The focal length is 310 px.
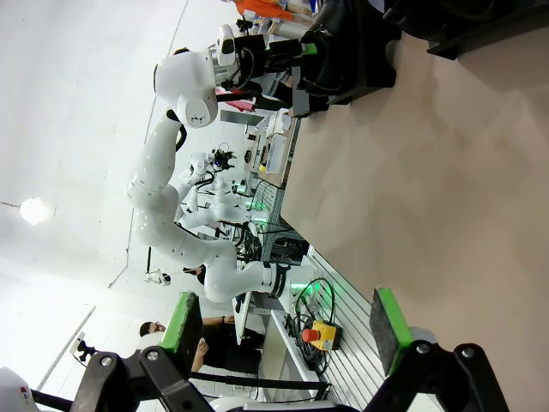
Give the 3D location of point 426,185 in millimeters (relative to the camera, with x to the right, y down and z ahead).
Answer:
(225, -39, 424)

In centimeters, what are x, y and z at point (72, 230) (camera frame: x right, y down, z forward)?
(-317.6, 28.6, 414.9)

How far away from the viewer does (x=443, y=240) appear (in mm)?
367

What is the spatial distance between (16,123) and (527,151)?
18.712 ft

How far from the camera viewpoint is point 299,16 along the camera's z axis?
10.968ft

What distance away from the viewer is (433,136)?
424 millimetres

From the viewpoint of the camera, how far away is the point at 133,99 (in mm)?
4143

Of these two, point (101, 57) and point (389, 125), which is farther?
point (101, 57)

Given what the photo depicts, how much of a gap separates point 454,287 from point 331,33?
51.9 cm

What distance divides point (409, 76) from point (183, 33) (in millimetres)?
4820

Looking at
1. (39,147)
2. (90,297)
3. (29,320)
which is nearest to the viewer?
(29,320)

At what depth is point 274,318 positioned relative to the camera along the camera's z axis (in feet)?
4.219

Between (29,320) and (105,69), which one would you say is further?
(105,69)

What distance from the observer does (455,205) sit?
14.06 inches

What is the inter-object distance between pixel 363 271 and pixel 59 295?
4.071m

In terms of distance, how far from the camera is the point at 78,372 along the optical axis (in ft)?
7.251

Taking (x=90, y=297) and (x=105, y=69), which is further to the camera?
(x=105, y=69)

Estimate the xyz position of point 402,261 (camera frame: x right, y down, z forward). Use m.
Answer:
(0.196, 0.075, 0.447)

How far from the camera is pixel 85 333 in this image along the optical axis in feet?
9.105

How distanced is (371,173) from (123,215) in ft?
14.832

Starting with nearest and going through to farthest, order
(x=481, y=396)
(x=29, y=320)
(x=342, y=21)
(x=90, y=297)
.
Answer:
(x=481, y=396) < (x=342, y=21) < (x=29, y=320) < (x=90, y=297)

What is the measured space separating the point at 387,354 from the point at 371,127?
599 mm

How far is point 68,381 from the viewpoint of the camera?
6.735 ft
